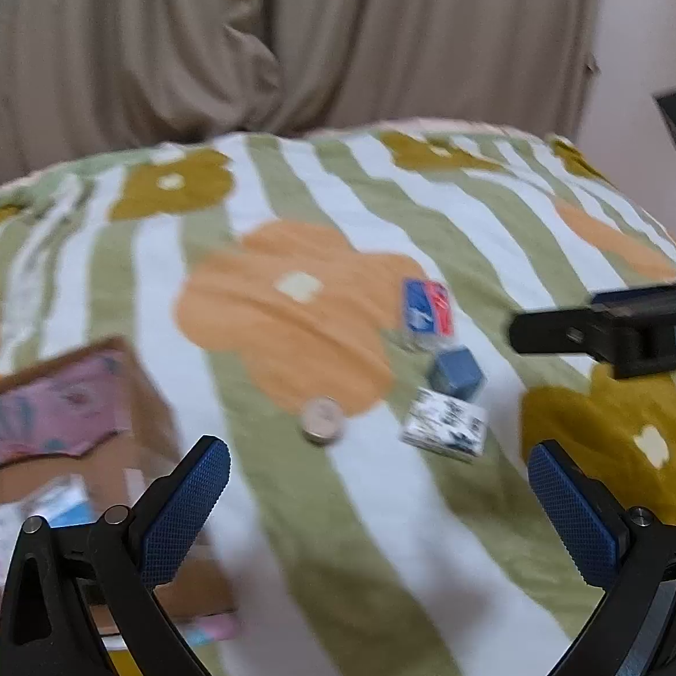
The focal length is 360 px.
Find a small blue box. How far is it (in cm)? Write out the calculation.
Pixel: (455, 373)
Endpoints: (433, 362), (482, 382)
Size in the image = sqrt((482 - 433)^2 + (382 - 362)^2) = 53 px
Real size ≈ 4.6 cm
Depth = focal length * real size / size in the image = 360 * 4.6 / 53 = 31.2 cm
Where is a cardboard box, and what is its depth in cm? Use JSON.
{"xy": [138, 454], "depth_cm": 14.0}
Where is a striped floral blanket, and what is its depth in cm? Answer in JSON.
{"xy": [407, 586], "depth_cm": 18.8}
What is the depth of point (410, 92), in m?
0.885
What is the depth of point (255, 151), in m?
0.628
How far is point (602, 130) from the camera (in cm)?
89.5
